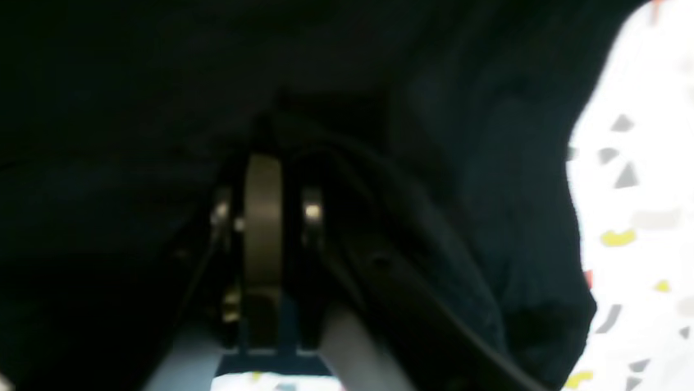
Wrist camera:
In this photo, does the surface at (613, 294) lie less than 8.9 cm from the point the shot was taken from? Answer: No.
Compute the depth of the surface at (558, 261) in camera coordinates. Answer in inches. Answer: Approximately 6.7 in.
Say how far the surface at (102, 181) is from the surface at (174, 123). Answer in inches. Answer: Approximately 1.3 in.
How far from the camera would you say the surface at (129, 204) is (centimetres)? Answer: Approximately 14.3 cm.
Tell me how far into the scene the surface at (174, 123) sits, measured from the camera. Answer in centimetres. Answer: Approximately 13.7 cm.
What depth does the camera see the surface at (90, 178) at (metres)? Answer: Approximately 0.138 m.
